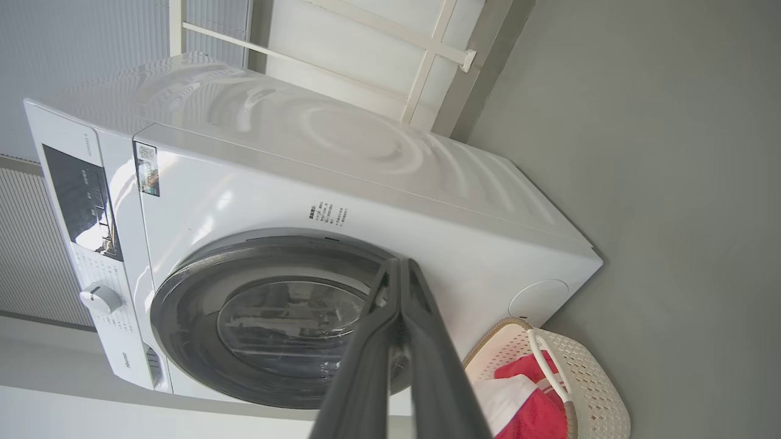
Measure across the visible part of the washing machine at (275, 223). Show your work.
Actual size ≈ 90.5 cm
Endpoints: (78, 281), (501, 157)
Apparent size = √((501 − 78)² + (281 − 157)²) = 441 px
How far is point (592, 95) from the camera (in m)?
0.619
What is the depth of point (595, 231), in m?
0.545
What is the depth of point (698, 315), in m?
0.369
